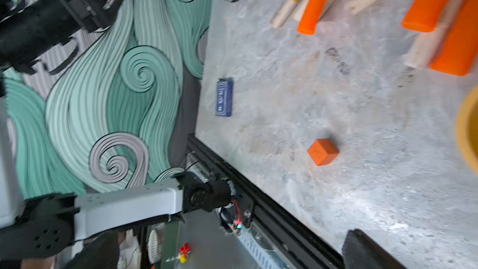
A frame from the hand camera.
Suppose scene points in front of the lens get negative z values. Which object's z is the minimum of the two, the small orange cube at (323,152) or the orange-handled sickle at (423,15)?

The small orange cube

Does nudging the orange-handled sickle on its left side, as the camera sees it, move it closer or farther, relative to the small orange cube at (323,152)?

Farther

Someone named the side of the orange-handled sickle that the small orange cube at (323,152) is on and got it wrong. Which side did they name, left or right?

Right

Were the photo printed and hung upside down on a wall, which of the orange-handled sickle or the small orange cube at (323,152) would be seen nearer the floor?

The orange-handled sickle

